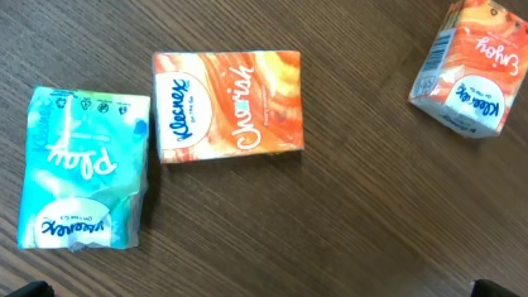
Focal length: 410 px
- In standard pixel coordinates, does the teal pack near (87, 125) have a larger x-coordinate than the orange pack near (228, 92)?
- no
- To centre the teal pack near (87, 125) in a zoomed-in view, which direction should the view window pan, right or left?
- left
